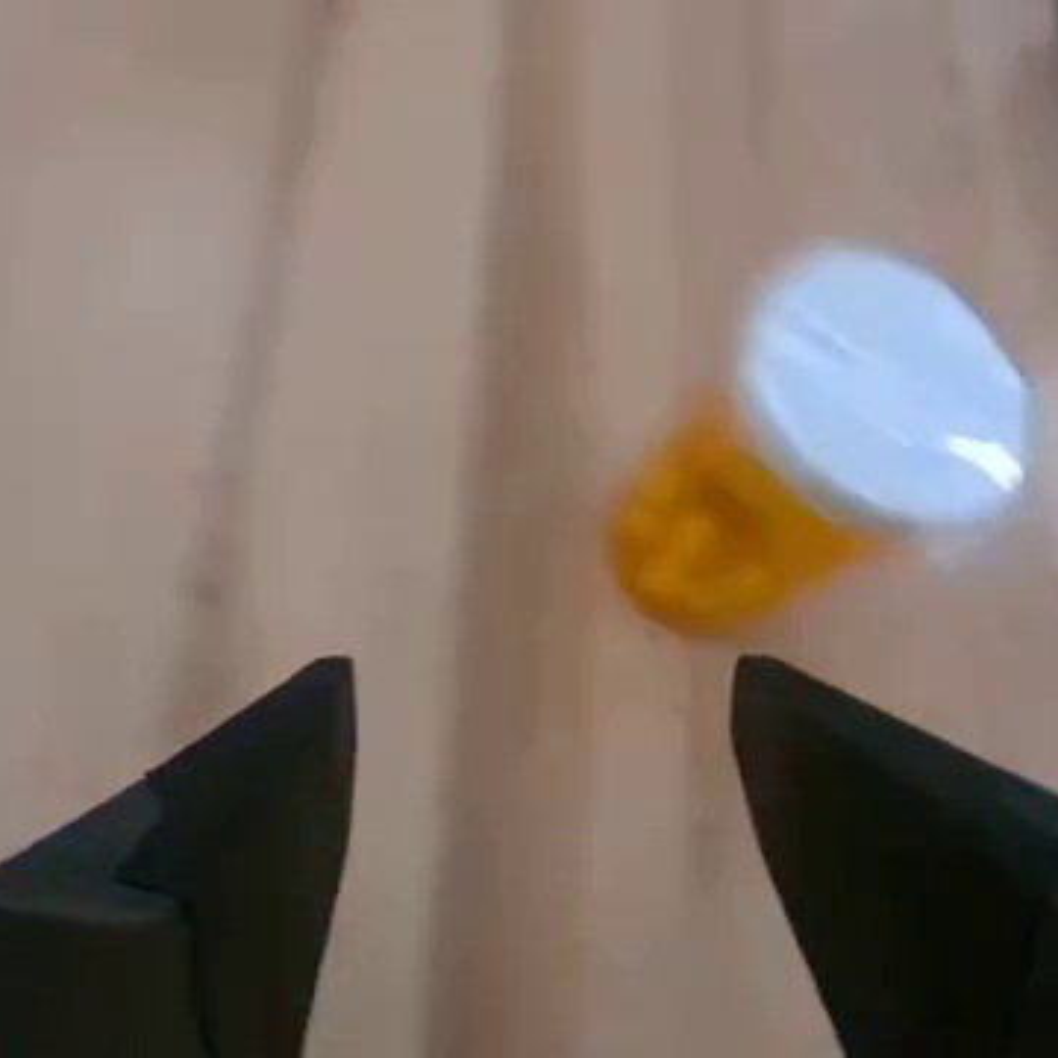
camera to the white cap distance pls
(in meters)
approximately 0.138 meters

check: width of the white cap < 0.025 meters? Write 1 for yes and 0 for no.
0

